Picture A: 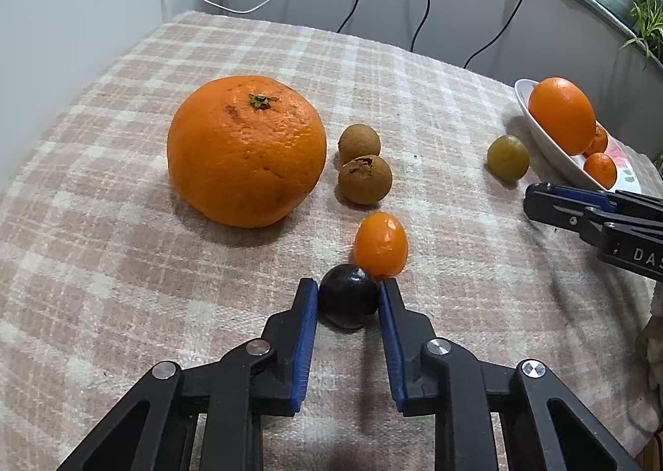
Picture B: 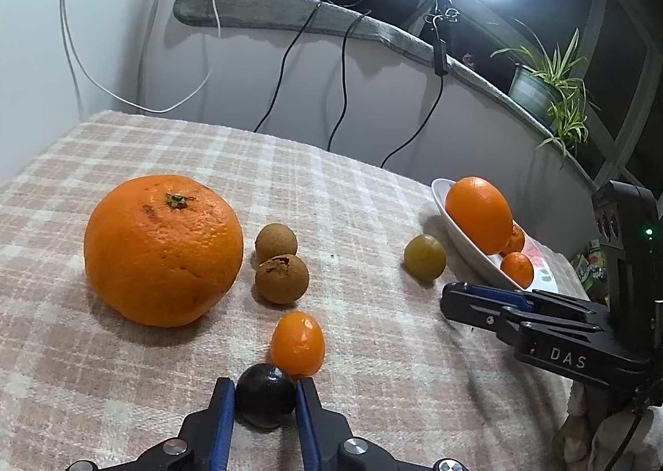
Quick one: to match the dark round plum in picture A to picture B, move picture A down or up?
Down.
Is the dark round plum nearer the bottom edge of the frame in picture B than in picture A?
Yes.
